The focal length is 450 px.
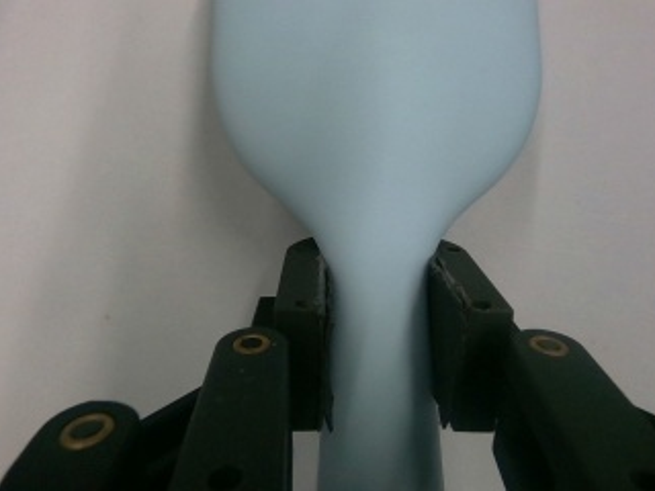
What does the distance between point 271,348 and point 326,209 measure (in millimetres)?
25

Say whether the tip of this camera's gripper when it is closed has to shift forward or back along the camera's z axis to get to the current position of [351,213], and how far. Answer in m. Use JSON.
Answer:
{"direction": "back", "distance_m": 0.037}

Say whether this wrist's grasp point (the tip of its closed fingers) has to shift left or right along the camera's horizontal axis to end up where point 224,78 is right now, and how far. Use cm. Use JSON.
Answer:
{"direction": "left", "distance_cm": 3.0}

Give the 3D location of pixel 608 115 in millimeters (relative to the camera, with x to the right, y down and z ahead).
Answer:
(82, -38, 128)

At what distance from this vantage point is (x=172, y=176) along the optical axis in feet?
0.421

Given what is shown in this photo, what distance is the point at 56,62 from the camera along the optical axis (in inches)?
5.40

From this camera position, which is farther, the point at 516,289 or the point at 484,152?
the point at 516,289

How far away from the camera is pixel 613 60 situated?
0.431 ft

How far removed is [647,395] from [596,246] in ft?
0.132

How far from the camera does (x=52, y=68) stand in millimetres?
137

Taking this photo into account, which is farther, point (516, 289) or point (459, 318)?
point (516, 289)

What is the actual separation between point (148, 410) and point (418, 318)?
79mm

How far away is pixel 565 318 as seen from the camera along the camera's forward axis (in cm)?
11.7

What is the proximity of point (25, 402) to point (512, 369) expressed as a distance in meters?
0.121

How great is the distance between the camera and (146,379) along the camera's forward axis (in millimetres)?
117

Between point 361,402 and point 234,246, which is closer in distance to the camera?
point 361,402

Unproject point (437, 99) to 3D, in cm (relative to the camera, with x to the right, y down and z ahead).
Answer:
(1.9, -2.5, 7.5)

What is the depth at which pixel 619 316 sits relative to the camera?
0.117m

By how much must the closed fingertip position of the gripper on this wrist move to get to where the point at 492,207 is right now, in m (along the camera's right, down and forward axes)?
(0.035, -0.018, 0.011)

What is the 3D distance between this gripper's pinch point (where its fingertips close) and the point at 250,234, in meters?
0.036

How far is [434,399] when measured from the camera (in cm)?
7.7

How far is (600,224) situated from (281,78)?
0.098 meters

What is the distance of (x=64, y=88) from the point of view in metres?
0.135

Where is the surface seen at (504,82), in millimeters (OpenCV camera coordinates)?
(31, -29, 78)

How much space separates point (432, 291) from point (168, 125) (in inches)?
3.74
